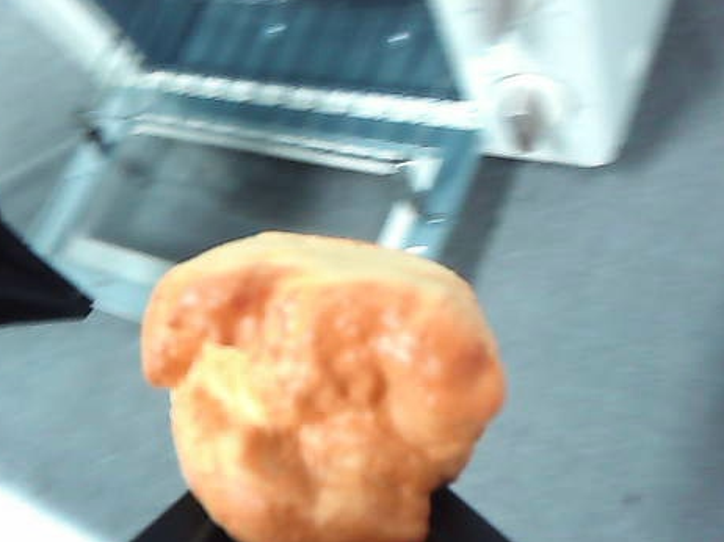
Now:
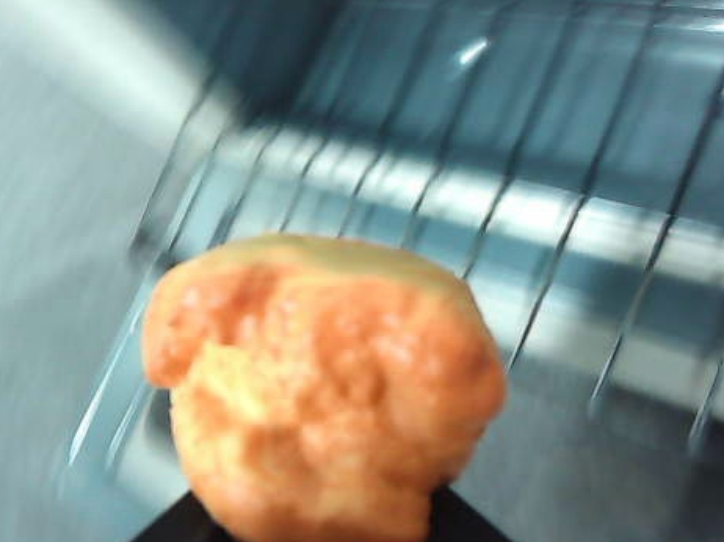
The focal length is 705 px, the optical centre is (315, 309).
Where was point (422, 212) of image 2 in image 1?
[246, 113]
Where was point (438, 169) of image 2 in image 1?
[256, 90]
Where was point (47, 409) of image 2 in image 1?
hidden
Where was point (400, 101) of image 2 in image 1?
[237, 56]
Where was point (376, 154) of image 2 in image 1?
[222, 84]
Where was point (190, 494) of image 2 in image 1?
on the gripper
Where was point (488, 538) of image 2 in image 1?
on the gripper
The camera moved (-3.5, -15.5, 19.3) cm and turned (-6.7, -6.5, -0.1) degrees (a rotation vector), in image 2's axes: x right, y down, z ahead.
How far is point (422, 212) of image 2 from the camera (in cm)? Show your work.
Same point in image 1: (246, 113)
Lens distortion: small
Corrected for the turn = (246, 113) rotated by (6.7, 6.5, 0.1) degrees = (326, 22)
Disparity in y = 22 - 212 = -190 px
Pixels from centre = 22 - 309 = -287 px
Depth = (focal length × move down - pixels from centre × move ahead) / disparity = (705 × (-15.5) - (-287) × 19.3) / (-190) = (-10927.5 - (-5539.1)) / (-190) = -5388.4 / (-190) = 28.4 cm
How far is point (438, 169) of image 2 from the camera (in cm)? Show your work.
Same point in image 1: (256, 90)
Lens distortion: small
Corrected for the turn = (256, 90) rotated by (6.7, 6.5, 0.1) degrees = (336, -4)
Disparity in y = -4 - 169 = -173 px
Pixels from centre = -4 - 309 = -313 px
Depth = (focal length × move down - pixels from centre × move ahead) / disparity = (705 × (-15.5) - (-313) × 19.3) / (-173) = (-10927.5 - (-6040.9)) / (-173) = -4886.6 / (-173) = 28.2 cm
